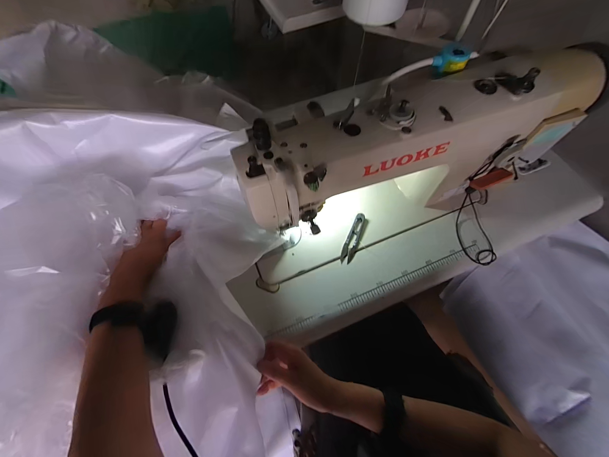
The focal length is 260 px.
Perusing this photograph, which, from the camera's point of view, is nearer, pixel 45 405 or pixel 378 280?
pixel 45 405

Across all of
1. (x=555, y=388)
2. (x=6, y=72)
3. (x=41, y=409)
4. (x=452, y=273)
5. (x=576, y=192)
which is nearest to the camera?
(x=41, y=409)

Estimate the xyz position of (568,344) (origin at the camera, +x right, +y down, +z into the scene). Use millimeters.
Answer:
(612, 267, 603)

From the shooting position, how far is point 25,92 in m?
0.861

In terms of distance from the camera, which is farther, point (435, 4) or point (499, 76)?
point (435, 4)

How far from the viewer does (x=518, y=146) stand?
38.9 centimetres

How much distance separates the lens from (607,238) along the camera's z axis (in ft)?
2.287

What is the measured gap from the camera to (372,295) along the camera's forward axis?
45.4cm

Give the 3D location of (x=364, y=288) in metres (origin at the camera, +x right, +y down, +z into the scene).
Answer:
(0.106, 0.106, 0.458)

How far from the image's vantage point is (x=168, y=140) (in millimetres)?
466

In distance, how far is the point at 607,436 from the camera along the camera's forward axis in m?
0.519

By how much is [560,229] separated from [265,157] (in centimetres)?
101.7

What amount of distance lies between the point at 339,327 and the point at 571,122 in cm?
50.6

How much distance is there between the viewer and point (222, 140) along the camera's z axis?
0.473m

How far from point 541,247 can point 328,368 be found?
650 millimetres

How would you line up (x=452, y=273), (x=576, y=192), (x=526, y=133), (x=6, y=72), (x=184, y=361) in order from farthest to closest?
(x=6, y=72)
(x=576, y=192)
(x=452, y=273)
(x=526, y=133)
(x=184, y=361)

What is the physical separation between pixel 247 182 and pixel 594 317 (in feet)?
2.870

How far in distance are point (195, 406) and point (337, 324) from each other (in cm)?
23.2

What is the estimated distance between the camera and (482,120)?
0.429m

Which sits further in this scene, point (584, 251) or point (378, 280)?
point (584, 251)

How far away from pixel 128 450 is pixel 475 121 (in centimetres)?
62.7

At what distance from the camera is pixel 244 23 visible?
187.4 cm

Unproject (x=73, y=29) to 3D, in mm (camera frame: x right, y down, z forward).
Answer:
(-864, -745, 976)
